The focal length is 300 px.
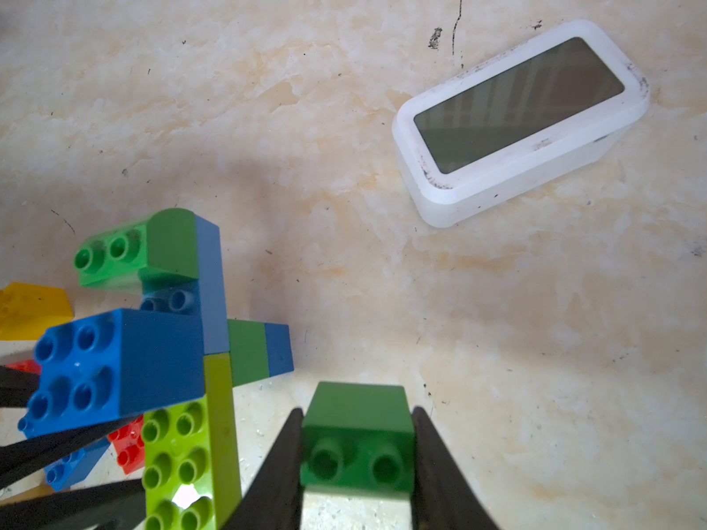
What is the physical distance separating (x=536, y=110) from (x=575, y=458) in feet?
0.624

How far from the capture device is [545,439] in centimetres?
18.0

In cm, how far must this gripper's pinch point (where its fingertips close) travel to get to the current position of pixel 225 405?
6.2

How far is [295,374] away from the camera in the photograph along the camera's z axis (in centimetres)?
21.5

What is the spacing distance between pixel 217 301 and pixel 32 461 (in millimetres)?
121

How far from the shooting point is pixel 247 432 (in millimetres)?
212

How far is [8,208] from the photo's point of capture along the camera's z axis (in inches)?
12.11

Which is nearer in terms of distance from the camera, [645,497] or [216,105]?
[645,497]

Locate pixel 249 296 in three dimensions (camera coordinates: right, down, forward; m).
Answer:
(-0.082, 0.023, 0.235)

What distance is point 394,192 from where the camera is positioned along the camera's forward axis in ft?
0.758

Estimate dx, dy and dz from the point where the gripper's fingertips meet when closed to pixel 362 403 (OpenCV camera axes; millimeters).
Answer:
(4, -7, 1)

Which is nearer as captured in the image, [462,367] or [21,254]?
[462,367]

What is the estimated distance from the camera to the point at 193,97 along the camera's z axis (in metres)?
0.293

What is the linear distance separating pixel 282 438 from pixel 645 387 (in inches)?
8.39

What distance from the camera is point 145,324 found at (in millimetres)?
100

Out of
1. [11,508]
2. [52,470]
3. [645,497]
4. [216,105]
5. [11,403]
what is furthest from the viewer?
[216,105]

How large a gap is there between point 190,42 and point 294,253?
0.261 meters

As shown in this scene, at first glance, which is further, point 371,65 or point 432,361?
point 371,65

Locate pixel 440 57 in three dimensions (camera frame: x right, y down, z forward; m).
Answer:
(0.073, -0.164, 0.250)

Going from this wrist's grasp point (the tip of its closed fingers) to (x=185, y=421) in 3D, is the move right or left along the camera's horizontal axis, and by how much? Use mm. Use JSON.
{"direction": "left", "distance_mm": 67}

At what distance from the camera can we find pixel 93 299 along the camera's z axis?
0.262 metres

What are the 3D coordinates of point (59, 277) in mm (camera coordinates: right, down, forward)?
(-278, 11, 275)

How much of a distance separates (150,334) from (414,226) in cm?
17.4

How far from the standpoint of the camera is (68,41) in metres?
0.352

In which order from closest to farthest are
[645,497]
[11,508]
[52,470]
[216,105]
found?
1. [11,508]
2. [645,497]
3. [52,470]
4. [216,105]

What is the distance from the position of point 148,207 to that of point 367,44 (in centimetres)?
24.7

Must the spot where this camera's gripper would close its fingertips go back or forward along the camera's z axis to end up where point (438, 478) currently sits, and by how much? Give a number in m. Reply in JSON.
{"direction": "back", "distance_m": 0.027}
